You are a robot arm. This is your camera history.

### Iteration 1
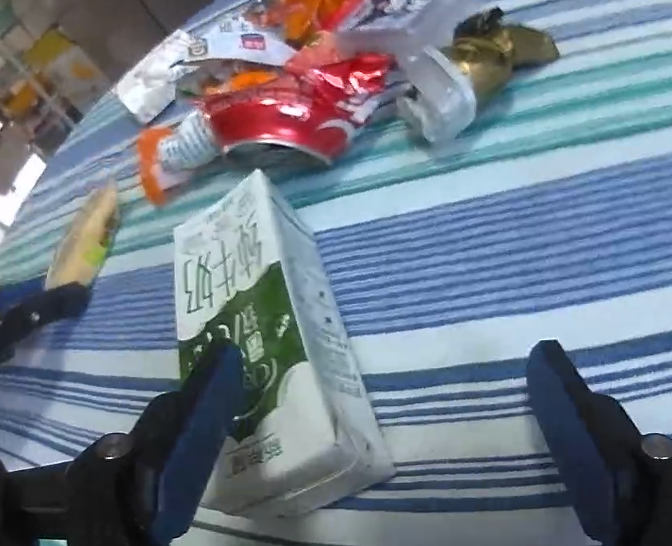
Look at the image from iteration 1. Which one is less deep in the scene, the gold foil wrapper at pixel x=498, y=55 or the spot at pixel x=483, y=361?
The spot at pixel x=483, y=361.

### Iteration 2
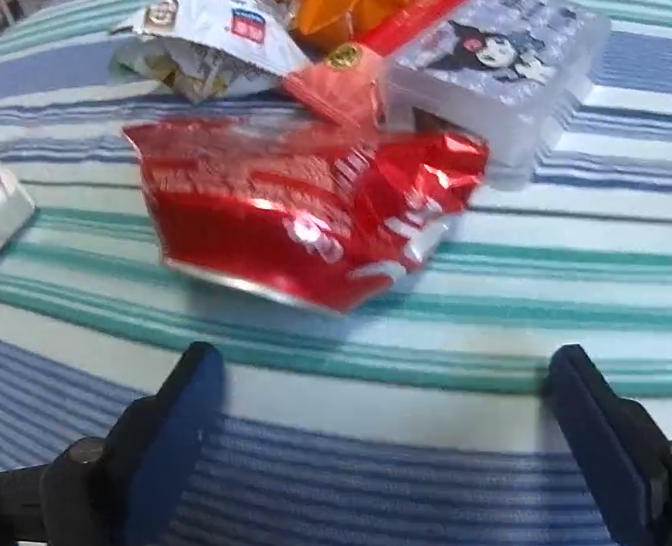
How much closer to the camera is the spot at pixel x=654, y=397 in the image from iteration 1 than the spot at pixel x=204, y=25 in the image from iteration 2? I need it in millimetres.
40mm.
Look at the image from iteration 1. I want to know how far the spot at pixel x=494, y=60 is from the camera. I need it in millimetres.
178mm.
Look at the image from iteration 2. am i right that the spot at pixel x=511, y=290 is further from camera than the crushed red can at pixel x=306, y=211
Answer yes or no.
Yes.
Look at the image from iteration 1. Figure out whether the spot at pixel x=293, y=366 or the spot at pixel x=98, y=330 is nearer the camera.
The spot at pixel x=293, y=366.
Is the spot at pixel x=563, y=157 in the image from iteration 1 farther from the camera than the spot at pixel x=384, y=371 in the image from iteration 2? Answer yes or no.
Yes.
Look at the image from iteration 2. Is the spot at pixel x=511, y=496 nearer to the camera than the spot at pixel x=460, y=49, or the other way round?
The spot at pixel x=511, y=496.
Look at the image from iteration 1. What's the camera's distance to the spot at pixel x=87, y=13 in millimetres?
1188mm.
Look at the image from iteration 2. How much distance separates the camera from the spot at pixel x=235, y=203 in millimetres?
94mm.
